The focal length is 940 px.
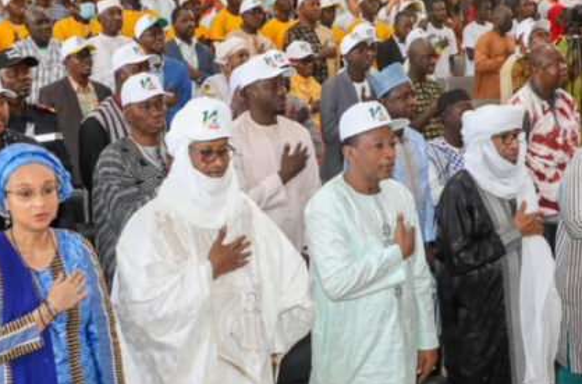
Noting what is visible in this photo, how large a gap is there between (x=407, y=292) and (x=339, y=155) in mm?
2572

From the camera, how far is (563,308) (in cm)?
455

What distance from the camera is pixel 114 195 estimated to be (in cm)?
422

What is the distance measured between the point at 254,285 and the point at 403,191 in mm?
903

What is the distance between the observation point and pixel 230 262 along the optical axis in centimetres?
330

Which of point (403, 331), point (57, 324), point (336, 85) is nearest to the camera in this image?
point (57, 324)

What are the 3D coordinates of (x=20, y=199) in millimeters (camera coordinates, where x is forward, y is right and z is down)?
(2910, -840, 24)

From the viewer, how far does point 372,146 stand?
3784 mm

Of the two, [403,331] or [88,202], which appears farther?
[88,202]

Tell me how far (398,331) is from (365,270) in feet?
1.07

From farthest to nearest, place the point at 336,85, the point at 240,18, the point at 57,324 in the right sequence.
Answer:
the point at 240,18 > the point at 336,85 > the point at 57,324

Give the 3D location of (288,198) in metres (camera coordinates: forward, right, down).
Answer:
(5.15, -0.01, 0.03)

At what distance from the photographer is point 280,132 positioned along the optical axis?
17.2ft

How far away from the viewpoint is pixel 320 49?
8.99 meters

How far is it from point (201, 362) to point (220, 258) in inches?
14.5

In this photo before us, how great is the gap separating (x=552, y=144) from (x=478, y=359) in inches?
82.9

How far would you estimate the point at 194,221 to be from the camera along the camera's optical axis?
3.33 metres

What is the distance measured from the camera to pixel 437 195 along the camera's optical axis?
5544 mm

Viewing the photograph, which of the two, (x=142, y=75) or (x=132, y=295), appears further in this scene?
(x=142, y=75)

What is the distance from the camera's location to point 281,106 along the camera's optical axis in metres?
5.23

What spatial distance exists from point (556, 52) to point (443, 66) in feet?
18.7

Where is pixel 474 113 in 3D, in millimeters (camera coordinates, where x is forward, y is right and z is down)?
(4114, 803, -345)

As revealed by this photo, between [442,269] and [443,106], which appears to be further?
[443,106]
